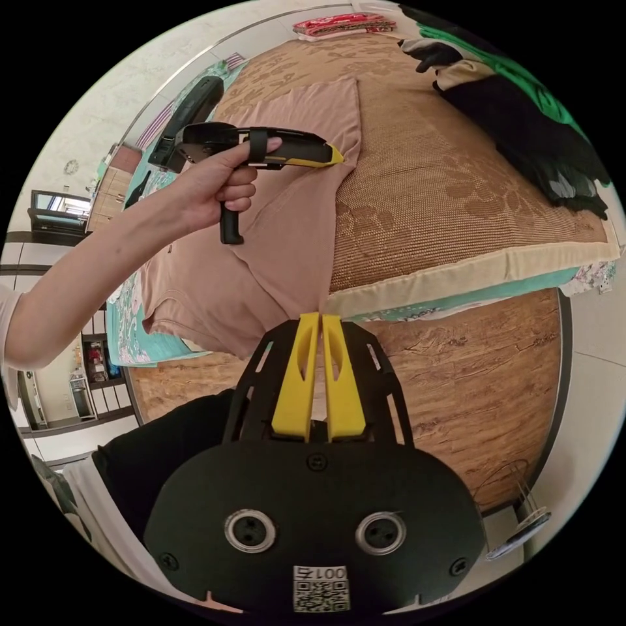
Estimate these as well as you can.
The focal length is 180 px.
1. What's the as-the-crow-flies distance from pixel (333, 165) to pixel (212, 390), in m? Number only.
1.579
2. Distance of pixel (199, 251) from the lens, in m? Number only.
0.320
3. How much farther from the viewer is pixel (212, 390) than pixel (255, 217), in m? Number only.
1.006
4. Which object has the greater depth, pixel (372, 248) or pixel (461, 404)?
pixel (461, 404)
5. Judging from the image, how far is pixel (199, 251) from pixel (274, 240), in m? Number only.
0.195
